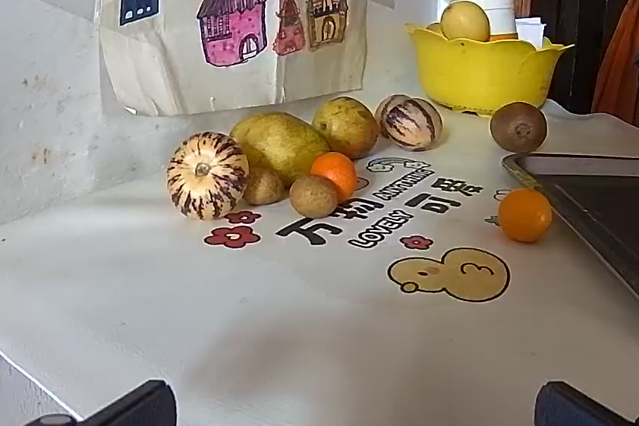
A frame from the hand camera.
<question>Starting at the yellow bowl at (473, 77) in the picture, would you move down or up to reach the striped melon at (208, 170)?</question>
<answer>down</answer>
<question>Is the width of the striped melon at (208, 170) under 8 centimetres? Return a boolean.</question>
<answer>true</answer>
<question>What is the depth of the yellow bowl at (473, 77) relative to the striped melon at (208, 170), as seen from the camera: farther or closer?</question>
<answer>farther</answer>
<question>With the striped melon at (208, 170) as reference, answer right or left: where is the yellow bowl at (473, 77) in the image?</question>
<answer>right</answer>
